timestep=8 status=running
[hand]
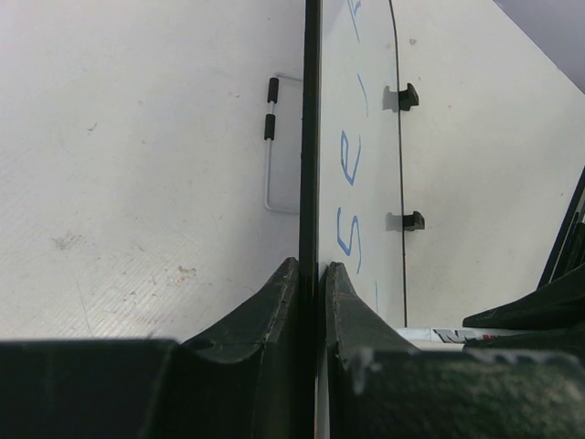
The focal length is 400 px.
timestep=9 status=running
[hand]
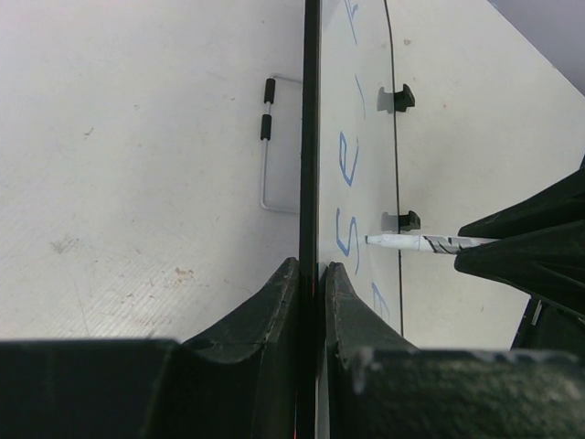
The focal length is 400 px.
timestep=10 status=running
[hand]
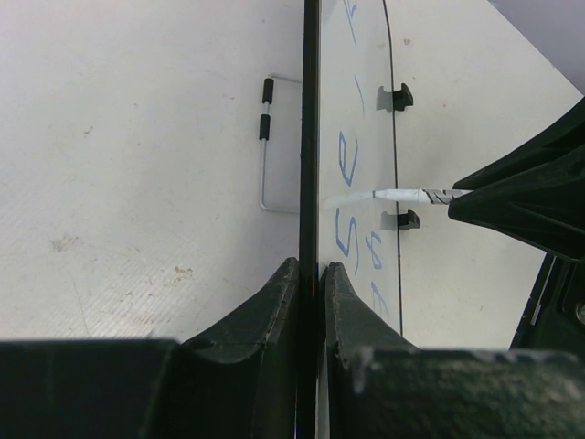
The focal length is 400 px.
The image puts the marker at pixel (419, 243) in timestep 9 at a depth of 21 cm.
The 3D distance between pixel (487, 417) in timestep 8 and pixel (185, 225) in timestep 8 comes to 36 cm.
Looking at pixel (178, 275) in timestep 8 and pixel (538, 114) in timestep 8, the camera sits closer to pixel (178, 275) in timestep 8.
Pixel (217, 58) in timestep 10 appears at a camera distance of 42 cm.
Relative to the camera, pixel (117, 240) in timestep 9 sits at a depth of 36 cm.
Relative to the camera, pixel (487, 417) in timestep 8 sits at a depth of 3 cm.
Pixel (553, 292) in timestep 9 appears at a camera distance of 19 cm.
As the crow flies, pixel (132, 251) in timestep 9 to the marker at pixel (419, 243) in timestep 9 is 25 cm.
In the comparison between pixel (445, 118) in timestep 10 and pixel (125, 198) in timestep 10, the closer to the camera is pixel (125, 198) in timestep 10.
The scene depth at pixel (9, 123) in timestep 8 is 35 cm.
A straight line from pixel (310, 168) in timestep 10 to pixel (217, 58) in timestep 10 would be 34 cm long.
